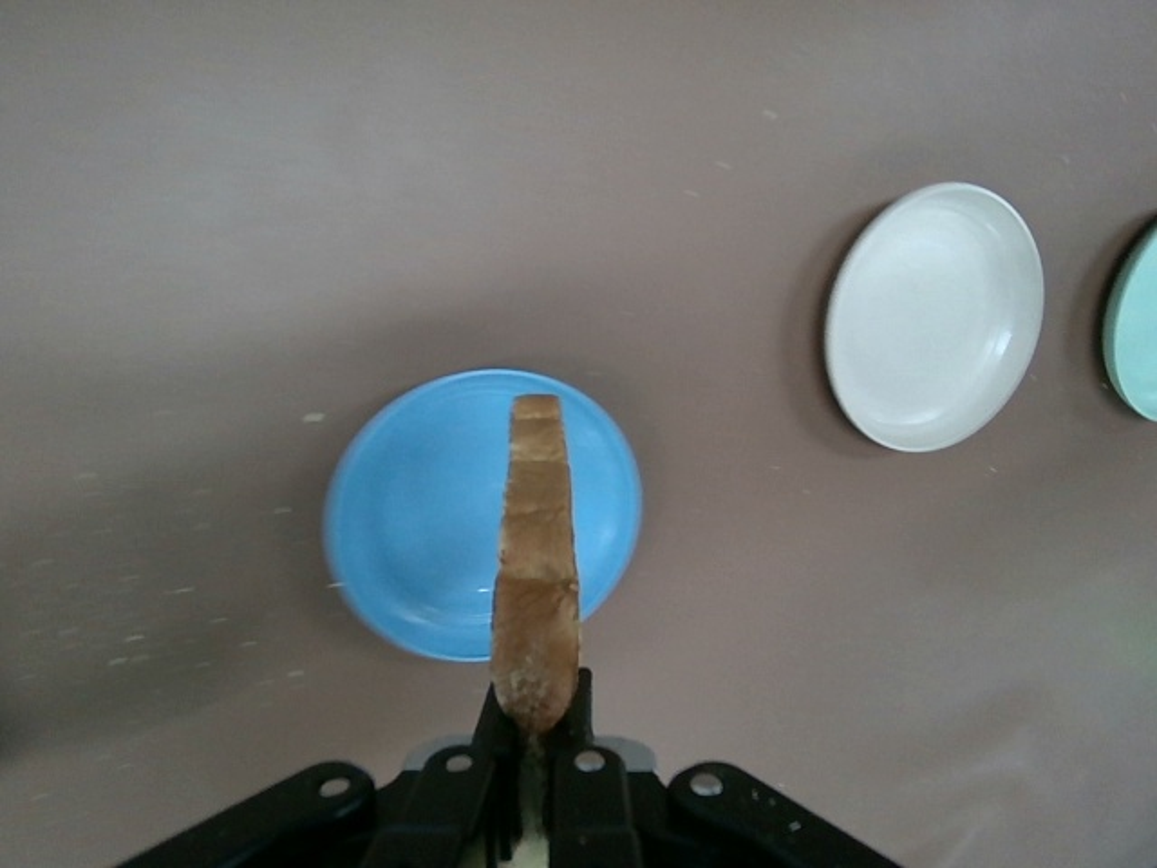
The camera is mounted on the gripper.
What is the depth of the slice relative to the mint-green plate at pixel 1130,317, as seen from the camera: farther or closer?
closer
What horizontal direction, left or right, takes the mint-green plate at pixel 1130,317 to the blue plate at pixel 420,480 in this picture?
left
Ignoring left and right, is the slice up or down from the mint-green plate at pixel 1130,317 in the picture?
down
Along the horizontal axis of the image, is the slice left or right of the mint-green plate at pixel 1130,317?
left
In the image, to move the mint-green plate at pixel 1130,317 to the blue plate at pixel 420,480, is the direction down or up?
down
